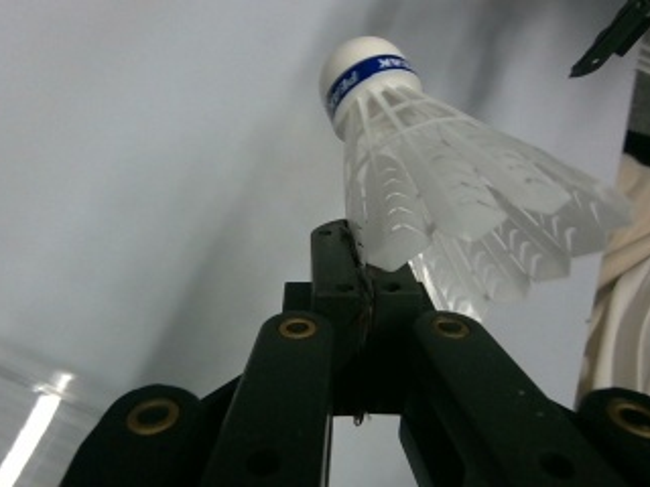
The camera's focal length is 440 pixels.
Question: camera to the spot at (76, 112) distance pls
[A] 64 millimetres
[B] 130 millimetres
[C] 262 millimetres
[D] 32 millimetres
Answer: [C] 262 millimetres

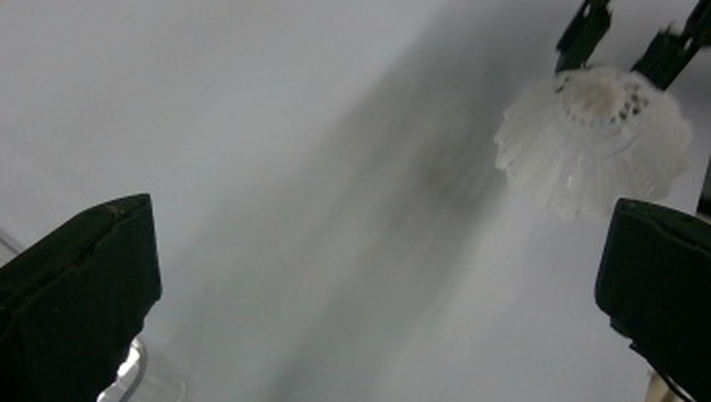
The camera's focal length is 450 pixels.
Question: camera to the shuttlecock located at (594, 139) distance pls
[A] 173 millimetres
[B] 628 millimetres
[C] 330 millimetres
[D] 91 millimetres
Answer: [A] 173 millimetres

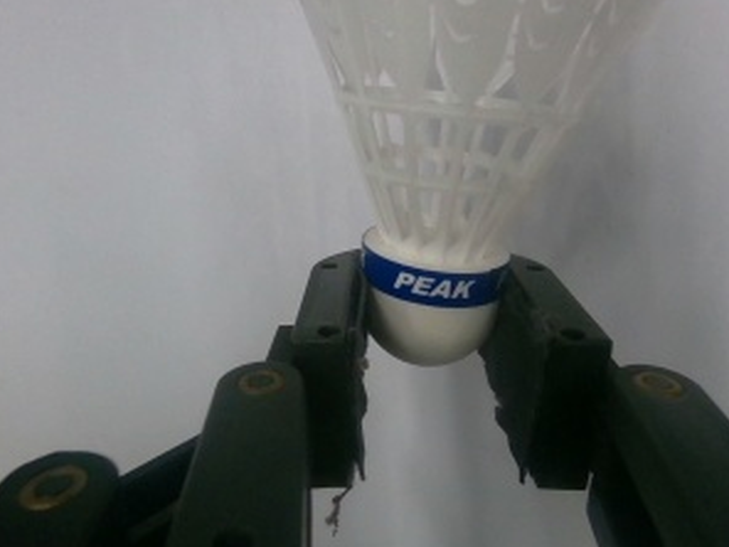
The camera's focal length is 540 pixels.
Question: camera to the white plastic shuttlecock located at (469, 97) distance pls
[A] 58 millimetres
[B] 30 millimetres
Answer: [A] 58 millimetres

